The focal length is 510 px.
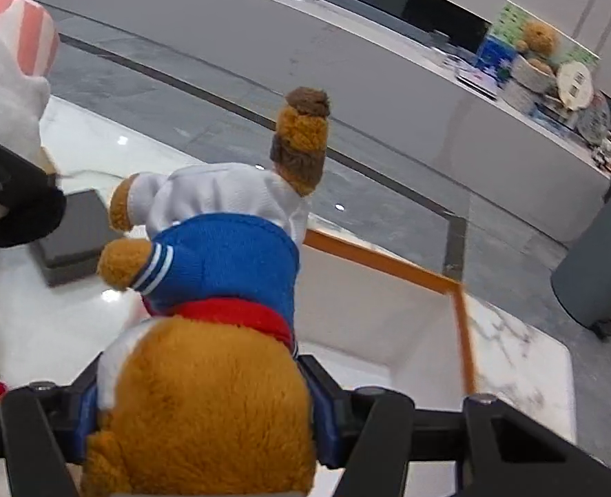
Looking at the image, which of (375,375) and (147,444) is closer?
(147,444)

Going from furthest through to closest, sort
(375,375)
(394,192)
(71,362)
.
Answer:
(394,192) → (375,375) → (71,362)

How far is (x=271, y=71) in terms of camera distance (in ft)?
5.239

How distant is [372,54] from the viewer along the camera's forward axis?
148.4cm

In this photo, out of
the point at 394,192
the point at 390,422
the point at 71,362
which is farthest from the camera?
the point at 394,192

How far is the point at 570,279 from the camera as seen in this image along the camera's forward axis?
4.461ft

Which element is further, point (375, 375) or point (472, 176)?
point (472, 176)

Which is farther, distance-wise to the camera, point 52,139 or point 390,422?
point 52,139

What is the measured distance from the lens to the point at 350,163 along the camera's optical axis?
4.892ft

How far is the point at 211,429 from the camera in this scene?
0.293ft

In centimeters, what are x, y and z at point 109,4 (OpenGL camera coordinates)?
(-66.4, 87.0, -158.4)

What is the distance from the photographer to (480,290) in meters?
1.288

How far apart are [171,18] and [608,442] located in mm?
1802

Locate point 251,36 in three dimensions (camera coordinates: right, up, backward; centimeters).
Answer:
(-15.4, 67.4, -154.7)

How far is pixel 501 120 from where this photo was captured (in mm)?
1477

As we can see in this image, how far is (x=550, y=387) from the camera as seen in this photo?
0.495 metres

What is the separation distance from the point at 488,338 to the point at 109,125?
0.478 metres

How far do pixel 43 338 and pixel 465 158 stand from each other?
4.816ft

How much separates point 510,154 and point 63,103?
1.361 m

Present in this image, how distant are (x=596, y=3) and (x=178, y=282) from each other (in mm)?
1810

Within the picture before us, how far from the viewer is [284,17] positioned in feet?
4.885

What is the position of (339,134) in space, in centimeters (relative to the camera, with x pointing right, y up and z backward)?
(11.0, 35.3, -158.4)

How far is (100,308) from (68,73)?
1247mm
